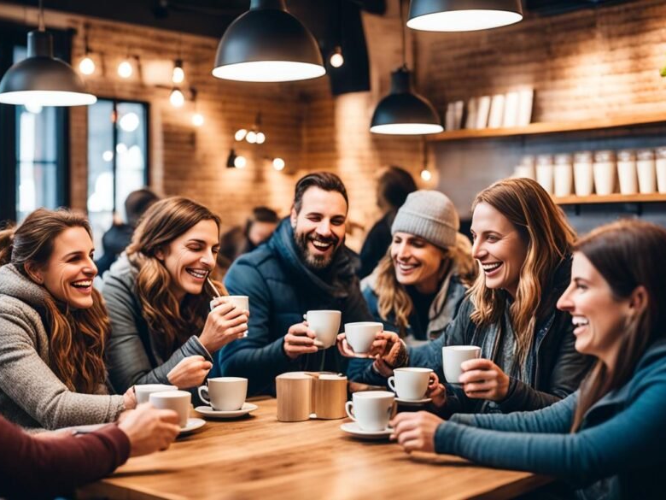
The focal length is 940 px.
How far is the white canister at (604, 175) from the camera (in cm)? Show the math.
Edges: (603, 150), (606, 195)
True size ≈ 31.7 cm
Apparent size = √((606 − 603)² + (195 − 150)²) = 45 px
Distance = focal length × true size ÷ apparent size = 940 × 31.7 ÷ 45 = 662.2 cm
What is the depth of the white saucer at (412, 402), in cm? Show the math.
Edges: (395, 401), (431, 401)
True size ≈ 10.2 cm
Apparent size = 431 − 395 = 36 px
Distance = focal length × true size ÷ apparent size = 940 × 10.2 ÷ 36 = 266.3 cm
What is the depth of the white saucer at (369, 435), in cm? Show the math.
Edges: (339, 427), (391, 437)
True size ≈ 13.9 cm
Apparent size = √((391 − 339)² + (437 − 427)²) = 53 px
Distance = focal length × true size ÷ apparent size = 940 × 13.9 ÷ 53 = 246.5 cm
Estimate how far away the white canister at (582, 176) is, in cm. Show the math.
Edges: (582, 151), (584, 196)
True size ≈ 32.3 cm
Apparent size = √((584 − 582)² + (196 − 151)²) = 45 px
Distance = focal length × true size ÷ apparent size = 940 × 32.3 ÷ 45 = 674.7 cm
